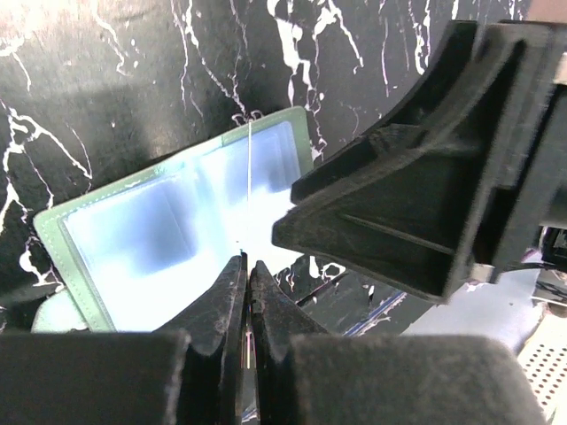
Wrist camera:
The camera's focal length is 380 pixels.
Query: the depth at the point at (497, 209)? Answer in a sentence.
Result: The point at (497, 209) sits about 141 millimetres away.
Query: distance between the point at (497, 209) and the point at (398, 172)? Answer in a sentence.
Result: That's roughly 36 millimetres.
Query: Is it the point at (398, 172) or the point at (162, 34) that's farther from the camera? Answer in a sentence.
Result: The point at (162, 34) lies farther out.
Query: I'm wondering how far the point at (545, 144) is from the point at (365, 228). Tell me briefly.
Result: Straight line: 67 millimetres.
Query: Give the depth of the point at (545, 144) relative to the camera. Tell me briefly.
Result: 121 millimetres.
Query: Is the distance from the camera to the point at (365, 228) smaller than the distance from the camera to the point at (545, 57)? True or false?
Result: false
